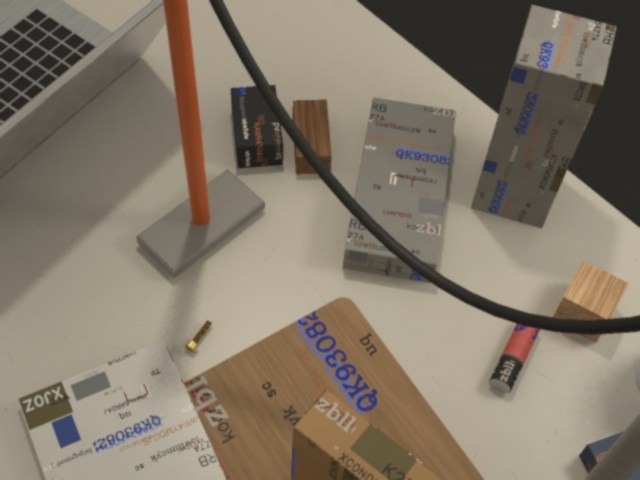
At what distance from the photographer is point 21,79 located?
39.86 inches

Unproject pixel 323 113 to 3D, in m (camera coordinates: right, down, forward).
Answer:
(0.004, -0.127, 0.984)

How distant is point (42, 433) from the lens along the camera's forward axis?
0.813 metres

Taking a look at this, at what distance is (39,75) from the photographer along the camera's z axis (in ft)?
3.334

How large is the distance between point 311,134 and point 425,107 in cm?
11.9

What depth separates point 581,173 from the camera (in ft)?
6.474

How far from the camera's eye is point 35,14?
3.482ft

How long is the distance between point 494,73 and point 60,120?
132.8cm

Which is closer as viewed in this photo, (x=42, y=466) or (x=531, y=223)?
(x=42, y=466)

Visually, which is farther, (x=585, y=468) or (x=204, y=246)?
(x=204, y=246)

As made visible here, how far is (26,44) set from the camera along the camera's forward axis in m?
1.038

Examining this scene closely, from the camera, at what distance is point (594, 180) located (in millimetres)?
1965

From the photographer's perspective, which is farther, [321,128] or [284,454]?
[321,128]

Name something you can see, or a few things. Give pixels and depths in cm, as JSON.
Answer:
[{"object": "block", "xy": [591, 296], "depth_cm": 86.6}, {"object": "box", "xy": [543, 114], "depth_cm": 82.4}]

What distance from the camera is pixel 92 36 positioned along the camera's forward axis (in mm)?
1049

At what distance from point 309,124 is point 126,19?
26.2 cm

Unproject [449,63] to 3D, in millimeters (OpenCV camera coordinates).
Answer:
(280, -381, 2116)

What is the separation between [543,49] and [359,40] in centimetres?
32.1
